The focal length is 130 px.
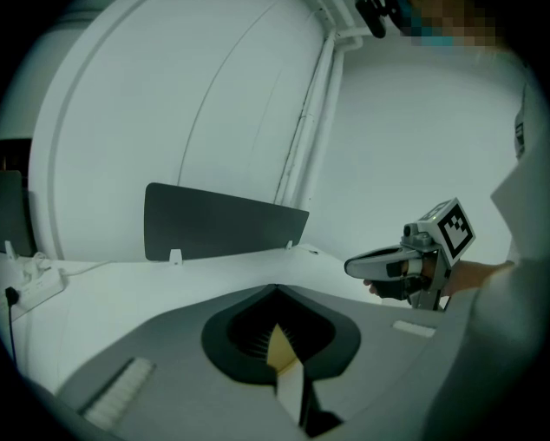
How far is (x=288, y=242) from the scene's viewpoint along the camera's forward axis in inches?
30.57

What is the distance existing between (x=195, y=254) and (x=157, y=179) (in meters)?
0.29

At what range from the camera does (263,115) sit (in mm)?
522

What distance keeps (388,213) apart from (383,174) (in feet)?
0.86

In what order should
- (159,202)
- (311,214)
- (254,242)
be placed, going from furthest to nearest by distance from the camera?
(311,214) → (254,242) → (159,202)

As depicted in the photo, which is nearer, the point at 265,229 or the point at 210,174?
the point at 210,174

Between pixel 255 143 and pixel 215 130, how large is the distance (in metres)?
0.20

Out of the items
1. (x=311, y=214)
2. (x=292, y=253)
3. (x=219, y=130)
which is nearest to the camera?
(x=219, y=130)

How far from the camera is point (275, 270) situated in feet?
1.74

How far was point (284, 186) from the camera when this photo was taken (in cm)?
71.9

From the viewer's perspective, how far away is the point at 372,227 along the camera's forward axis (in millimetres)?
751

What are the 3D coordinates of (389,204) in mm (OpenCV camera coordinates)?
(746, -104, 688)

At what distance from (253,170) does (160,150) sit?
39.2 centimetres

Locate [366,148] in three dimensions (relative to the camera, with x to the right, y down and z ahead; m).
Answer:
(0.654, -0.519, 0.754)

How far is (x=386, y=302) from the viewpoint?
2.162ft

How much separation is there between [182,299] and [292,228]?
62.0 centimetres

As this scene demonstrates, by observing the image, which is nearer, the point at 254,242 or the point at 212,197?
the point at 212,197

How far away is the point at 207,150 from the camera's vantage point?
425 mm

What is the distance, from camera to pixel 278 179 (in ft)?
2.42

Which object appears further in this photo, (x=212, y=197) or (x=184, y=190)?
(x=212, y=197)

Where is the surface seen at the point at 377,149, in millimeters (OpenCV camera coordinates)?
(720, -496, 712)

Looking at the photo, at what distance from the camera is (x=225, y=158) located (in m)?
0.49

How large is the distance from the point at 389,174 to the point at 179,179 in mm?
1148
